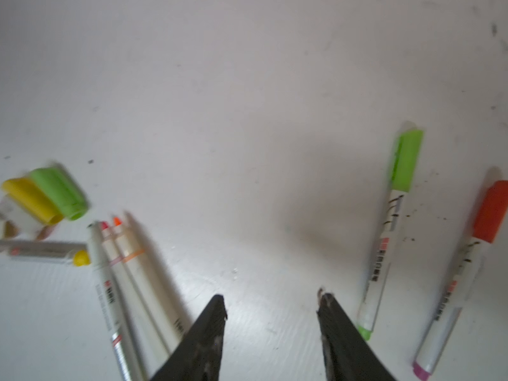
Prompt: If the gripper's lateral error is its position minus the red-topped pen at <468, 264>'s, with rightward positive in the camera view, is that error negative or positive?
Response: negative

Prompt: If the red-topped pen at <468, 264> tows the green-topped pen at <385, 237> behind it, which way is the pair heading in the image, right or left?
Response: right

Prompt: Splitting the photo into two halves along a vertical line through the gripper, is the green-topped pen at <385, 237> missing from the left or right part?
Response: left

